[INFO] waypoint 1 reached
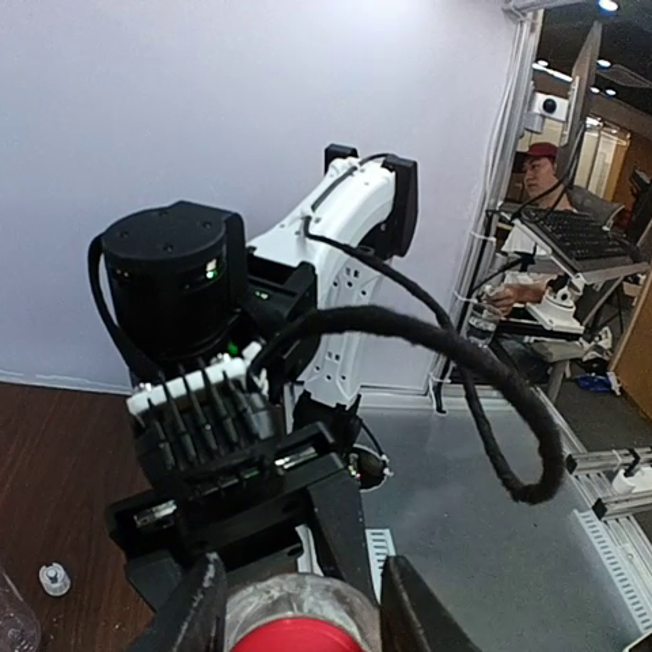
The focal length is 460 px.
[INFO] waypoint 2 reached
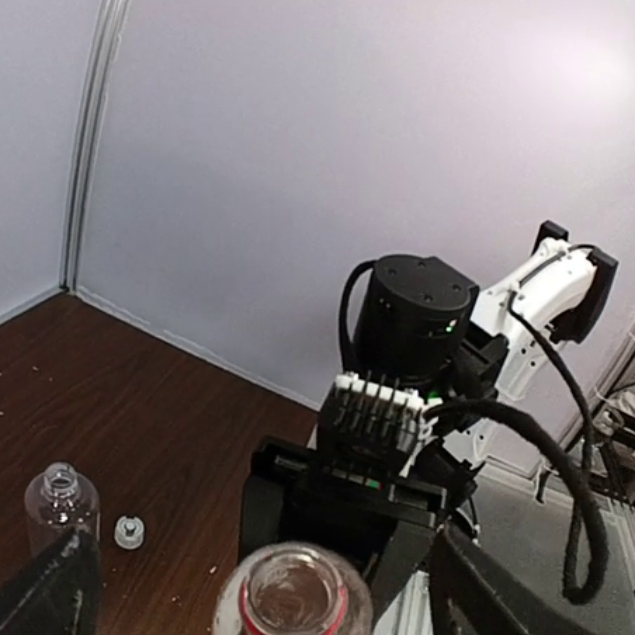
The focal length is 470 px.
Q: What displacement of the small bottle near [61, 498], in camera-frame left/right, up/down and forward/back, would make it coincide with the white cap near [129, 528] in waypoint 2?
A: 0.7 in right, 3.5 in down, 5.1 in forward
